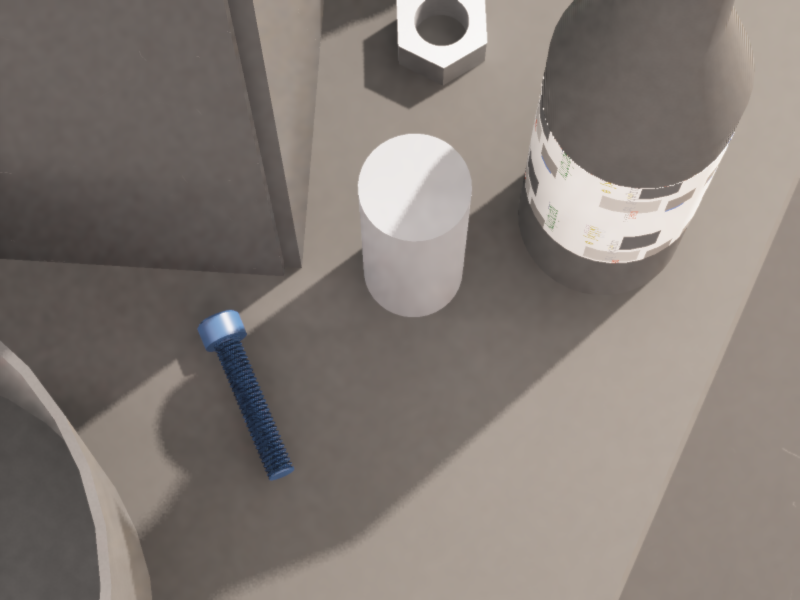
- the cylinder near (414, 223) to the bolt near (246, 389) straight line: 4.0 inches
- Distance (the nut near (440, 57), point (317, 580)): 7.6 inches
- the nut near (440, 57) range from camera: 25.7 inches
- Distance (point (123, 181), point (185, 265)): 3.5 inches
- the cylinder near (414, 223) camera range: 22.0 inches
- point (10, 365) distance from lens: 20.7 inches
